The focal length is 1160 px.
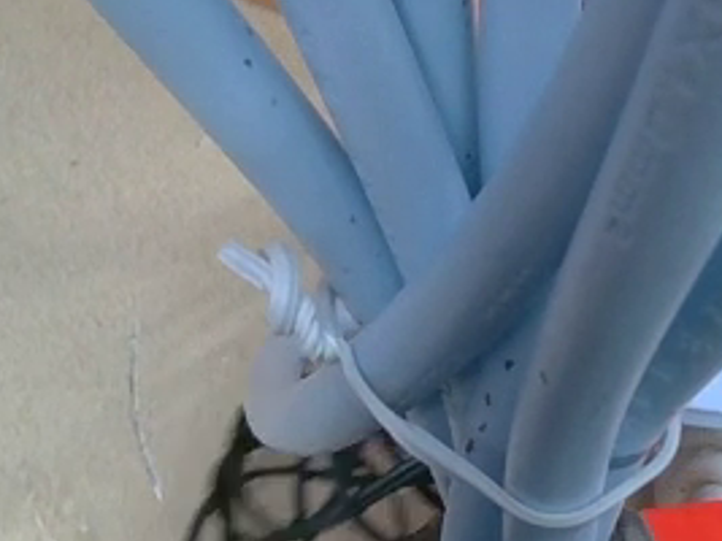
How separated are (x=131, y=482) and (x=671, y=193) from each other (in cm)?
20.0

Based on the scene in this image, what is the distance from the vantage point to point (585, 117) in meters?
0.071

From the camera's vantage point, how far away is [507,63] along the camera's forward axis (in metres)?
0.081

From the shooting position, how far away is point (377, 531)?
26.0 centimetres

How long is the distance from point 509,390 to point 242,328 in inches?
6.66

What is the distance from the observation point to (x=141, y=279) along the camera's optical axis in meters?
0.250

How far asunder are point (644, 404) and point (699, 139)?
0.086 feet

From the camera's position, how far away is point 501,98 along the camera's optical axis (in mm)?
83

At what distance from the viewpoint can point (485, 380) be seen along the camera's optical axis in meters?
0.091

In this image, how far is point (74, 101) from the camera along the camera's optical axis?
249mm

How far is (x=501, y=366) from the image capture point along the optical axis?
0.089 m

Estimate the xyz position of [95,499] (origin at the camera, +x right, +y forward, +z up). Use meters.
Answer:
(-0.052, 0.248, -0.046)

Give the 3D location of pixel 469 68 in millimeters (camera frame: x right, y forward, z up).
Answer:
(8, 84, 14)

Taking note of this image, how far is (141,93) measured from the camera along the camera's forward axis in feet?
0.824

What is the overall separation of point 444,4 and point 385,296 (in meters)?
0.023

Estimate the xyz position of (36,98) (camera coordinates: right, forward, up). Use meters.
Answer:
(-0.061, 0.247, 0.033)
